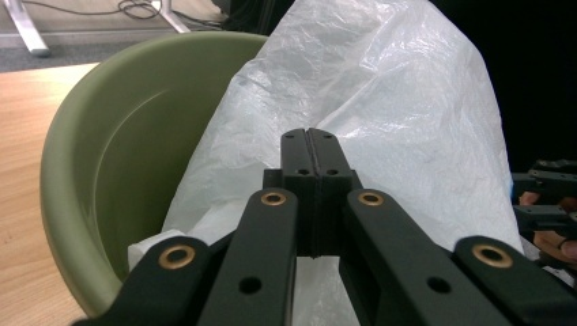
What's the depth of point (217, 18) in this frame? (Unit: centimeters) Digits only.

209.3

Depth of point (101, 264) from the viewer? (Unit: centimeters) Digits only.

8.4

Which is the far one, point (26, 292) or point (362, 243)?

point (26, 292)

Find the distance between point (263, 103) and the camera. (Unit: centimeters) Digits only.

16.2

Estimate how far from the lens point (78, 208) is. (Unit: centimeters) Digits only.

9.5

Need depth of point (476, 247) from the camera. (Unit: centimeters) Digits only.

6.1

